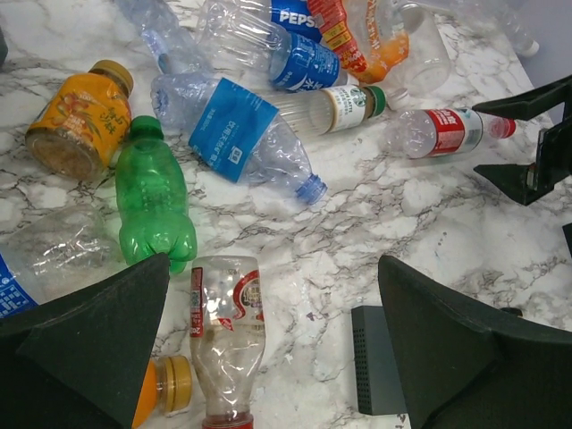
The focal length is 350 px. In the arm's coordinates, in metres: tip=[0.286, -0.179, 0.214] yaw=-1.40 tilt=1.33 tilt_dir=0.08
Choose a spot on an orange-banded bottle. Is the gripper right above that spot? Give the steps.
Orange-banded bottle: pixel (78, 131)
Spot straight below the gripper: (213, 319)
Error right in the image ~ -0.125 m
Error up in the image ~ 0.136 m
Image right, in the arm's axes = (cos(yaw), sin(yaw)) = (cos(-1.40), sin(-1.40)) = (0.170, -0.985)
Image up, in the arm's axes = (-sin(yaw), cos(yaw)) = (0.985, 0.170)
Move = error right * image right + error up * image up = -0.125 * (0.170, -0.985) + 0.136 * (0.985, 0.170) = (0.113, 0.146) m
Target = tip + move = (0.286, -0.179) + (0.113, 0.146) = (0.399, -0.033) m
Length of the move = sqrt(0.113**2 + 0.146**2) = 0.185 m
Lined up (within 0.02 m)? 0.185 >= 0.02, so no
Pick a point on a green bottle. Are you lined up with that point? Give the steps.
Green bottle: pixel (149, 180)
Spot straight below the gripper: (213, 319)
Error right in the image ~ -0.066 m
Error up in the image ~ 0.108 m
Image right, in the arm's axes = (cos(yaw), sin(yaw)) = (cos(-1.40), sin(-1.40)) = (0.170, -0.985)
Image up, in the arm's axes = (-sin(yaw), cos(yaw)) = (0.985, 0.170)
Move = error right * image right + error up * image up = -0.066 * (0.170, -0.985) + 0.108 * (0.985, 0.170) = (0.095, 0.083) m
Target = tip + move = (0.286, -0.179) + (0.095, 0.083) = (0.381, -0.096) m
Length of the move = sqrt(0.095**2 + 0.083**2) = 0.126 m
Lined up (within 0.02 m)? 0.126 >= 0.02, so no
